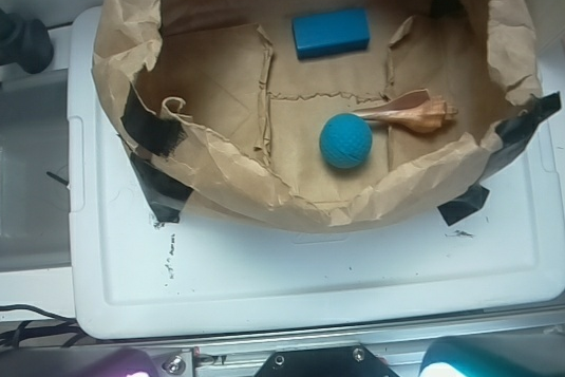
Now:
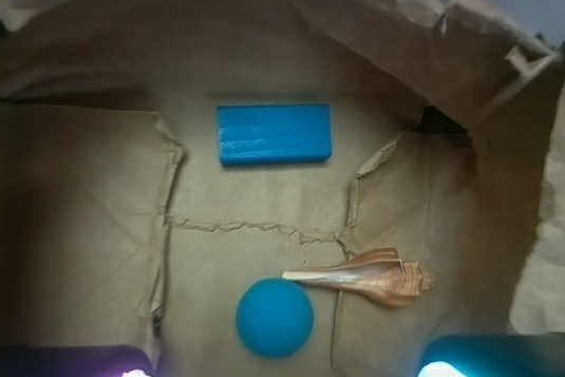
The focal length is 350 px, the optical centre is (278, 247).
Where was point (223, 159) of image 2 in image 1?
[299, 52]
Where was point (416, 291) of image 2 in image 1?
[442, 111]
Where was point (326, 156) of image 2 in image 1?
[367, 40]
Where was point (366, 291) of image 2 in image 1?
[407, 120]
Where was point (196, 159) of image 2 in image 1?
[281, 57]
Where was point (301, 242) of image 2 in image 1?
[357, 102]
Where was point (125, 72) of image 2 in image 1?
[233, 7]
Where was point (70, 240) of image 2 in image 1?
[207, 113]
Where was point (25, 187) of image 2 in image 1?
[177, 85]
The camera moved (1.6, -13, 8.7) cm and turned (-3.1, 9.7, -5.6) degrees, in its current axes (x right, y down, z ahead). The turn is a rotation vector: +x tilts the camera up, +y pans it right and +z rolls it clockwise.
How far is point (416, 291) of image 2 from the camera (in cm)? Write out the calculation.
Same point in image 1: (442, 111)
Lens distortion: small
Corrected for the turn = (442, 111) rotated by (3.1, -9.7, 5.6) degrees = (390, 112)
Parallax in y = 112 - 291 = -179 px
Pixels from centre = 112 - 247 = -135 px
Depth = (focal length · move down - pixels from centre · move ahead) / parallax = (350 · (-13) - (-135) · 8.7) / (-179) = (-4550 - (-1174.5)) / (-179) = -3375.5 / (-179) = 18.9 cm
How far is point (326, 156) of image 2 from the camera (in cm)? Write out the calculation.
Same point in image 1: (367, 40)
Lens distortion: too large to triangulate
Depth by eye ≈ 19.0 cm
